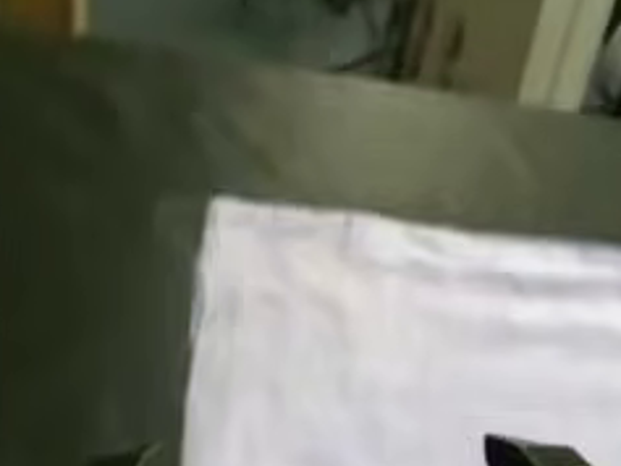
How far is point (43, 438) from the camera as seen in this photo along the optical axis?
0.306m

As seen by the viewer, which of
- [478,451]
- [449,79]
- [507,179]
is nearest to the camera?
[478,451]

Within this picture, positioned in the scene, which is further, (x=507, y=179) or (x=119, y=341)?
(x=507, y=179)

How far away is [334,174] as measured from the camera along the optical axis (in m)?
0.516

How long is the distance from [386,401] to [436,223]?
0.159 m

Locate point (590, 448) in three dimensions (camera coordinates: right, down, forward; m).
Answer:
(0.113, 0.087, 0.347)

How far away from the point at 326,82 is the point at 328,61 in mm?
2379

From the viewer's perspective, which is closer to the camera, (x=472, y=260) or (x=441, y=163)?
(x=472, y=260)

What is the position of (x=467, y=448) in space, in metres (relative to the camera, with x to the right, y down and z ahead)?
(0.062, 0.085, 0.337)

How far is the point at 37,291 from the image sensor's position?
0.376 metres

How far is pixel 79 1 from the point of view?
1105mm

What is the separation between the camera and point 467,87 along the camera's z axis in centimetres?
166.6

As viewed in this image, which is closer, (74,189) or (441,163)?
(74,189)

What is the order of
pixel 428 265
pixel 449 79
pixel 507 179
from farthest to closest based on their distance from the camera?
pixel 449 79 → pixel 507 179 → pixel 428 265

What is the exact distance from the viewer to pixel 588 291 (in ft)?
1.477

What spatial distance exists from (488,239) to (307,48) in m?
2.634

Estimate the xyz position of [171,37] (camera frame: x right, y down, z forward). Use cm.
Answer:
(-46.9, -65.6, 291.0)

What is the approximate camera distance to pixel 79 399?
1.069ft

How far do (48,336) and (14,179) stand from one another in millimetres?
130

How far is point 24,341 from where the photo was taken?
1.141ft

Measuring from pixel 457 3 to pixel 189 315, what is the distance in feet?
4.930

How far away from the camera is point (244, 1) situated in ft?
11.063

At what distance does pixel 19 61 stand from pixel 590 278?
0.388 m
